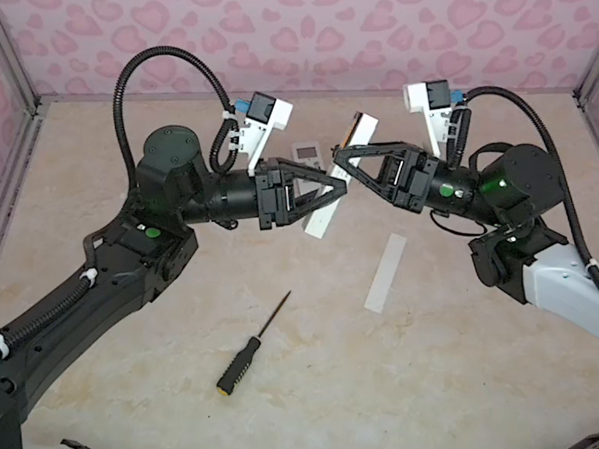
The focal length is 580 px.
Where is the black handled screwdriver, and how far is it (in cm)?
(239, 366), 85.4 cm
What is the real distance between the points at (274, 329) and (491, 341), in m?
0.338
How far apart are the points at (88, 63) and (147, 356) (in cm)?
60.8
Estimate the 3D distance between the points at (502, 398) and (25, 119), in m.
1.044
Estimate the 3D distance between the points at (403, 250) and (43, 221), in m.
0.636
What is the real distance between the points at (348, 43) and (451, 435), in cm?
71.4
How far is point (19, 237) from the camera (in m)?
1.020
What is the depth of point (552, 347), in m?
0.894
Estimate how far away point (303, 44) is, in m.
1.166
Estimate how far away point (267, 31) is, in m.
1.144
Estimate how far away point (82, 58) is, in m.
1.181
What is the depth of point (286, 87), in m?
1.253
